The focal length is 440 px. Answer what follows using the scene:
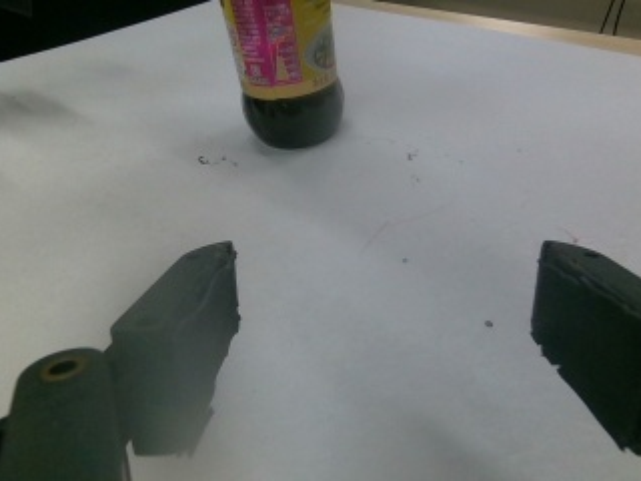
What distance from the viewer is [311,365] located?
0.160m

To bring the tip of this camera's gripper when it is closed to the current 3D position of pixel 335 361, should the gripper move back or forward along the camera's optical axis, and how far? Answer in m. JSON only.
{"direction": "forward", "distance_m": 0.049}

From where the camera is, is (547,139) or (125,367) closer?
(125,367)

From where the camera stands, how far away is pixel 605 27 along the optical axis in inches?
47.81

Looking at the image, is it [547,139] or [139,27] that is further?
[139,27]

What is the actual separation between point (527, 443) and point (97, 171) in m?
0.282

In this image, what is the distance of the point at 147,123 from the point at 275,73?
0.140 meters

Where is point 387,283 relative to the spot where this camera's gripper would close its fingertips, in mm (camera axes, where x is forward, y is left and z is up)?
(74, -13, -12)

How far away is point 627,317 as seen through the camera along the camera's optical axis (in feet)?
0.220

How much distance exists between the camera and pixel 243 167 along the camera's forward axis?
0.270m

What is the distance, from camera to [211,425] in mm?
148

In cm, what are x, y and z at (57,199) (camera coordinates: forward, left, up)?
(26.8, 15.6, 2.4)

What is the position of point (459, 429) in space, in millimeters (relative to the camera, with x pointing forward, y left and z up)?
(135, -44, -60)

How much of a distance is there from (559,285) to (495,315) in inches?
3.48

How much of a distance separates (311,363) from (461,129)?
18.9 centimetres

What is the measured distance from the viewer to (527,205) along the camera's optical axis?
21.2 centimetres

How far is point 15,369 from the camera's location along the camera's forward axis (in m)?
0.177

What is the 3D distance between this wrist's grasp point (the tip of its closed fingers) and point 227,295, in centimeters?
4.1

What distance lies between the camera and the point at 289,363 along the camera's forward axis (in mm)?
162

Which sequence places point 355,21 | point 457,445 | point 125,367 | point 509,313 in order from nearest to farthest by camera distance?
point 125,367 → point 457,445 → point 509,313 → point 355,21

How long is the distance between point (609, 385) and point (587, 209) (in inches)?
6.32

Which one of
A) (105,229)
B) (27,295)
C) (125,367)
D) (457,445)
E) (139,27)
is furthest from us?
(139,27)

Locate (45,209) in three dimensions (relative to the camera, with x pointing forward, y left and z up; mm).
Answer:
(262, 160, 18)

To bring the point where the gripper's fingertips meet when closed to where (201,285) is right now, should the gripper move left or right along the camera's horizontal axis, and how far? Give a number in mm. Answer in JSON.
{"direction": "left", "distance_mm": 37}

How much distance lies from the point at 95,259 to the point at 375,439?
0.163 meters

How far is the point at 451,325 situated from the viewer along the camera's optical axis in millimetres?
165

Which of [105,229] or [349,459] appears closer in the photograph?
[349,459]
